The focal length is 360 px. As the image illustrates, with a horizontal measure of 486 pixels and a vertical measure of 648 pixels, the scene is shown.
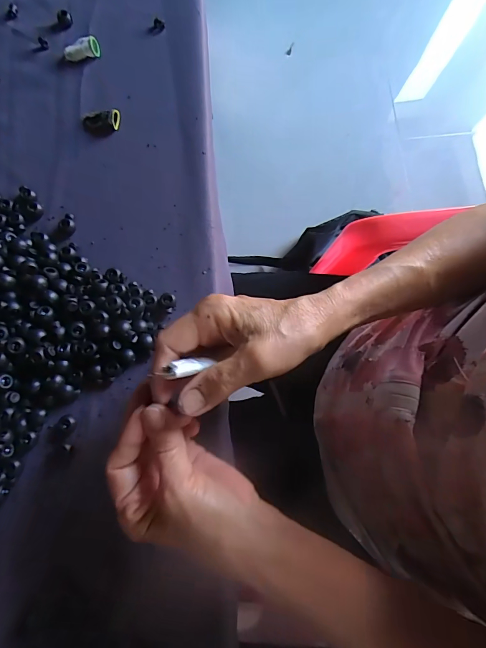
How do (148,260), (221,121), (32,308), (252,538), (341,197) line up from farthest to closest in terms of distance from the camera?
(341,197) > (221,121) > (148,260) > (32,308) > (252,538)

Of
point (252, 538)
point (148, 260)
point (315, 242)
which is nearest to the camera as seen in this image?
point (252, 538)

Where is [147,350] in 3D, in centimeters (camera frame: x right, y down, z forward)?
(-8.6, 2.3, 32.7)

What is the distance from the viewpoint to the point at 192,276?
345 millimetres

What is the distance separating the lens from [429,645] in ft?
0.78

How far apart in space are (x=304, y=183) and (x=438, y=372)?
94.2cm

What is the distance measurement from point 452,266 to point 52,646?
0.43 meters

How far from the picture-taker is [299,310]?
0.23 m

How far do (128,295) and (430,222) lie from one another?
317 mm

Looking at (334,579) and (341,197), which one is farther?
(341,197)

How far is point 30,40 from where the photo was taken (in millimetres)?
377

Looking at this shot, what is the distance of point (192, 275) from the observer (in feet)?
1.13

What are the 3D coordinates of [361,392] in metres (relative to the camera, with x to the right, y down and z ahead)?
(0.111, 0.064, 0.348)

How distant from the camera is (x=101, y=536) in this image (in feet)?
1.03

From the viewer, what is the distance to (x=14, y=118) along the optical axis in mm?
370

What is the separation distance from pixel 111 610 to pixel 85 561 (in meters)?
0.04

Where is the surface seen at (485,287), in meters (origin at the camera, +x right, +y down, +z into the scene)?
(0.198, -0.031, 0.301)

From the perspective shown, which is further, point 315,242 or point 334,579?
point 315,242

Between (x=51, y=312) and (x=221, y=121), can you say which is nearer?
(x=51, y=312)

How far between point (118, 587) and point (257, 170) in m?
1.01

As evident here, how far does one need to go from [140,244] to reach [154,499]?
0.23 metres

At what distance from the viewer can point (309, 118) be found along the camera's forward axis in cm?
122.4

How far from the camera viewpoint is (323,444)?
1.301ft
